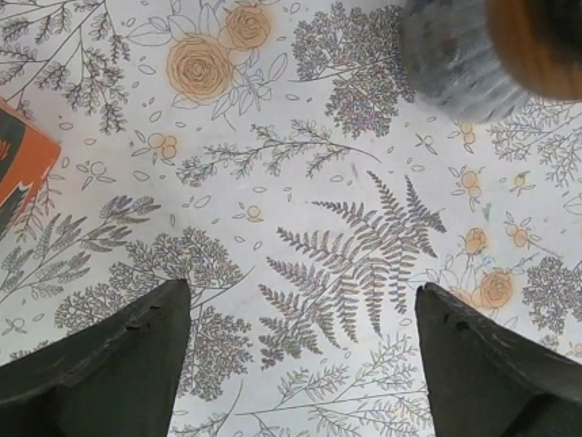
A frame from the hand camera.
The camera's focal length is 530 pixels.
Question: Is the orange filter box at 0,186 at less than 10cm from the camera?
Answer: no

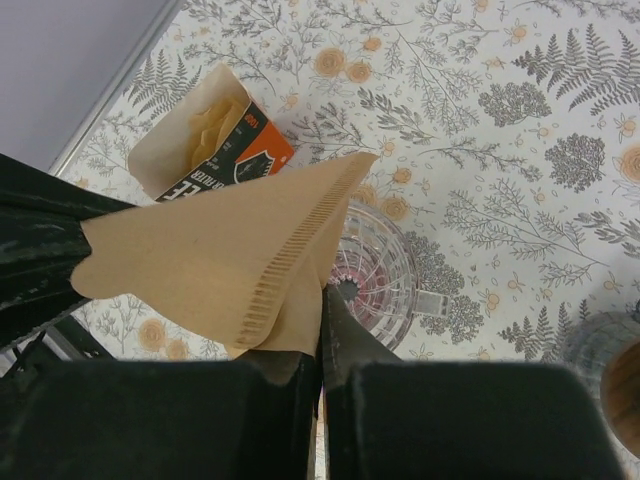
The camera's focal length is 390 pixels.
Question: Is the filter at 221,245 at less than 7cm from the camera?
Answer: no

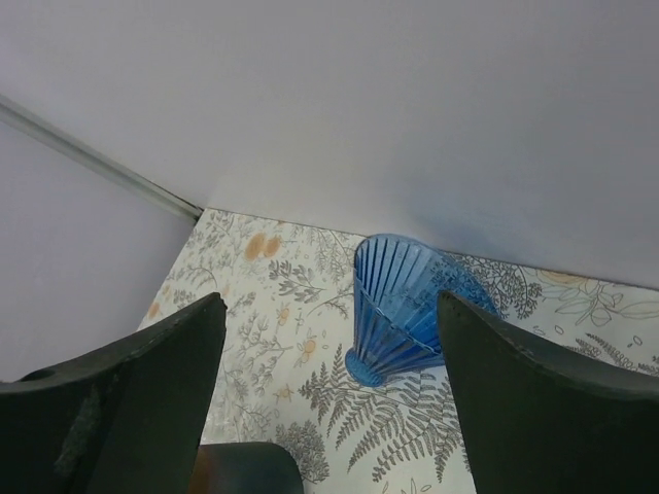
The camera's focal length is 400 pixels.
Question: Is the spot at 79,130 at less than 36cm from the camera?
Answer: no

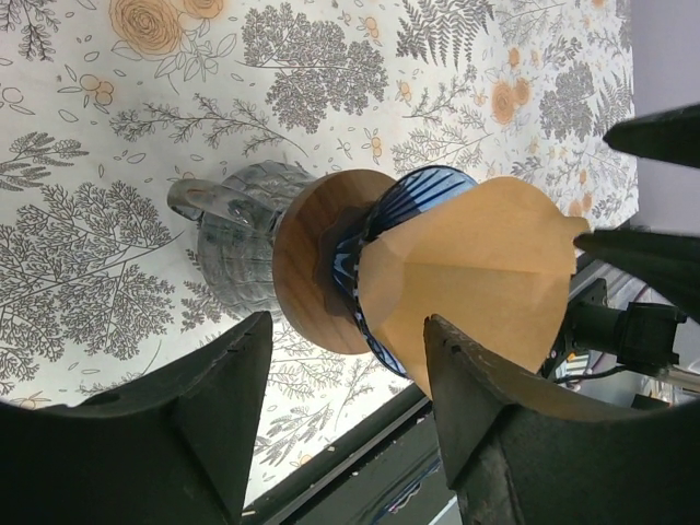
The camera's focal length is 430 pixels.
Question: Is the blue ribbed dripper at 422,188 at less than 7.9cm from the camera?
Answer: no

